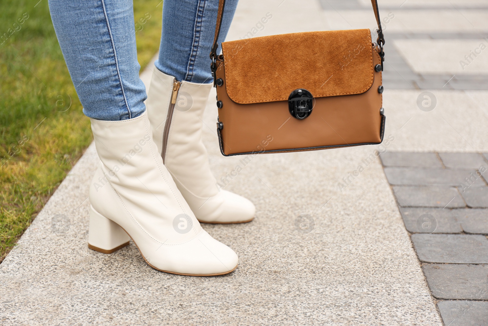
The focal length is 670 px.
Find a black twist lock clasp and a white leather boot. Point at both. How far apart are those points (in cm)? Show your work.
Black twist lock clasp: pixel (300, 103), depth: about 96.1 cm
White leather boot: pixel (147, 205), depth: about 96.1 cm
Gap across the image: about 26.4 cm
Depth gap = 96.1 - 96.1 = 0.0 cm
Distance = sqrt(gap across the image^2 + depth gap^2) = sqrt(26.4^2 + 0.0^2) = 26.4 cm
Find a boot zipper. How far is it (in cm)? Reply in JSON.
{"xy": [170, 117], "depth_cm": 102.2}
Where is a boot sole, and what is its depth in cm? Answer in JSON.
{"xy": [145, 260], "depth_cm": 98.8}
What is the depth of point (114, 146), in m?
0.93
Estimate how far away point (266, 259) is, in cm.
102.3
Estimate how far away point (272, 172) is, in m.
1.32
